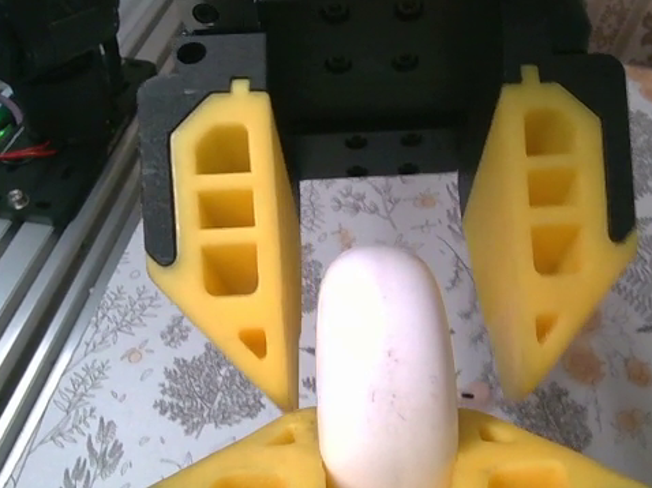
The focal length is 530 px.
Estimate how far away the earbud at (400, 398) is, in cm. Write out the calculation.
Physical size ≈ 1.9 cm
Edges: (316, 401), (457, 397)
Size in the image = √((457 - 316)² + (401 - 397)²) = 141 px
Depth = focal length × physical size / size in the image = 530 × 1.9 / 141 = 7.1 cm
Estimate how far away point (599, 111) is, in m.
0.109
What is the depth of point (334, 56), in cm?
12.7
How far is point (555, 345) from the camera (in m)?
0.103
